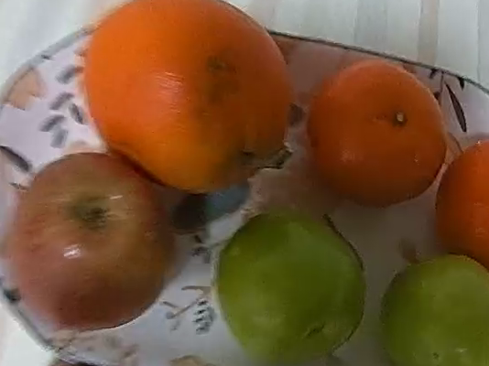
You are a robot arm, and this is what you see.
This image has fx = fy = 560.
If someone meant to list the green fruit seen at (290,277) and the red apple from left to right but mistakenly went right to left, which would they name first, the green fruit seen at (290,277) or the red apple?
The green fruit.
To put a marker next to the red apple on the side farthest from the green fruit seen at (290,277), should it go on the left or right of the red apple in the photo?
Left.
